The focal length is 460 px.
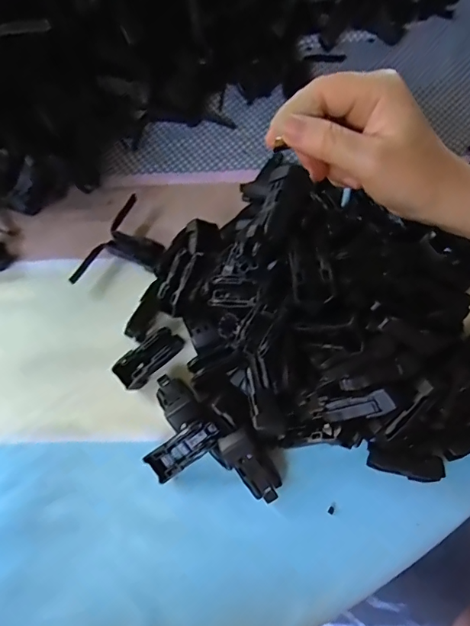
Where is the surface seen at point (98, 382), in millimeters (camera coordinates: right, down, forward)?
(-89, 50, 331)

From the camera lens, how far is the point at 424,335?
0.758 feet

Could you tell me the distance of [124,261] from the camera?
37.1 cm

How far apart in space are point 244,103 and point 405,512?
14.59 inches

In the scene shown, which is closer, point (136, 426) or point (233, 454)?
point (233, 454)

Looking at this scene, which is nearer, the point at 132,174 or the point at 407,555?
the point at 407,555

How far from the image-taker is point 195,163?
417 mm

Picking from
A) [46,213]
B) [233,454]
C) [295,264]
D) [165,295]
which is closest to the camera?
[295,264]

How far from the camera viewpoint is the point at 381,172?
243mm

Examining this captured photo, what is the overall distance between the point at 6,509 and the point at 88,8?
374 mm

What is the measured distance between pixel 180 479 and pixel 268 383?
0.089 meters

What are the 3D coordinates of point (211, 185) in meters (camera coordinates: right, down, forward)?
(-0.015, -0.103, 0.401)

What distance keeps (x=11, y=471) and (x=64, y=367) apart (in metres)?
0.073

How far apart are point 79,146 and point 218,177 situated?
115 mm

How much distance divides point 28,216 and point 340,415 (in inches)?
12.04

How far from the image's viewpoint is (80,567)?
0.278 meters

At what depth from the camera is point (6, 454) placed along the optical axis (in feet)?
1.054

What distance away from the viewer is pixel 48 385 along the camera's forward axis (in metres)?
0.337

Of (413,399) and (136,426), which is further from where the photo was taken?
(136,426)

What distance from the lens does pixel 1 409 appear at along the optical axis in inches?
13.17

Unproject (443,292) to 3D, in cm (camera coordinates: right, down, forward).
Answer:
(13.7, -1.3, 28.2)

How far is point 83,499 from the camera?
0.297 meters

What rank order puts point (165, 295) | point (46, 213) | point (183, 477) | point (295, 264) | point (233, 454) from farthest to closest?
point (46, 213) > point (165, 295) > point (183, 477) > point (233, 454) > point (295, 264)
